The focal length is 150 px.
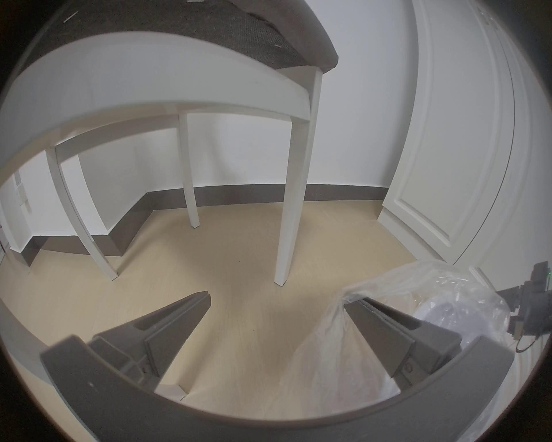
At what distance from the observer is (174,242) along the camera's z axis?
1.428ft

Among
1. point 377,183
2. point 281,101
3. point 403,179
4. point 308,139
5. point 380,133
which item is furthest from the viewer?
point 377,183

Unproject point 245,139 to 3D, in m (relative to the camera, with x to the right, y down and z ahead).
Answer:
(-0.116, -0.310, 0.513)

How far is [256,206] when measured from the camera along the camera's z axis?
65.5 cm

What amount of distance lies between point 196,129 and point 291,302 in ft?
2.060

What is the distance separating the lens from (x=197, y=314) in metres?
0.077

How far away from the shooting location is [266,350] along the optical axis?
0.230 metres

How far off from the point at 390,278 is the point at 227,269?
19.45 inches

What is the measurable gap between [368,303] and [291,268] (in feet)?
1.127

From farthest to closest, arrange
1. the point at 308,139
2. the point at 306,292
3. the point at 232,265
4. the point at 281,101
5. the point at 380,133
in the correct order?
the point at 380,133
the point at 232,265
the point at 306,292
the point at 308,139
the point at 281,101

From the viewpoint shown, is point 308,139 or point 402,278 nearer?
point 308,139

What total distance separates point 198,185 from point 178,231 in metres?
0.213

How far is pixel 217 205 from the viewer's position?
634mm

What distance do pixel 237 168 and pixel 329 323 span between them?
59.6cm

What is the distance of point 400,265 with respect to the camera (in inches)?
16.59

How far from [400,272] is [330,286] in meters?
0.273

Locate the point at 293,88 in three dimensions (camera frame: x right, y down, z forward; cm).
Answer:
(1.6, -12.7, 11.2)

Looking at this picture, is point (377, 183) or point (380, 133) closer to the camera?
point (380, 133)

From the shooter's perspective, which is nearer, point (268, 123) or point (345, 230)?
point (268, 123)

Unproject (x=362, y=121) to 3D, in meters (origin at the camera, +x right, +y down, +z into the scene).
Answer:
(0.396, -0.461, 0.544)

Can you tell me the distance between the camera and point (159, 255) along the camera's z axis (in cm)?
38.2

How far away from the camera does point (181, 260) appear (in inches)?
15.10

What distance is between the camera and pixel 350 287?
355 mm
